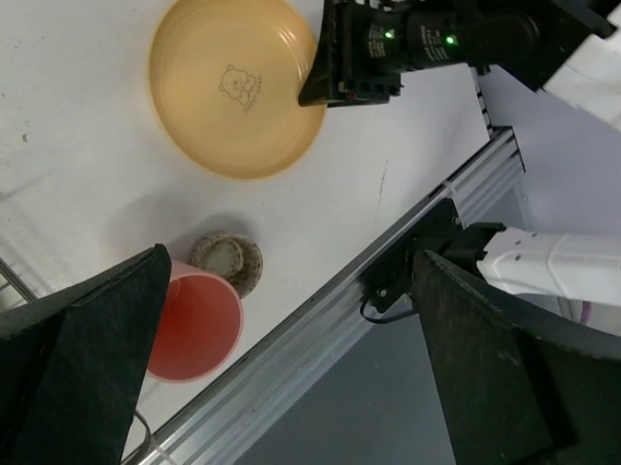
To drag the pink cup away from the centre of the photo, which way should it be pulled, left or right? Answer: left
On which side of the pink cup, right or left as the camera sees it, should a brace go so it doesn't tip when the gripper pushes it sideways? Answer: left
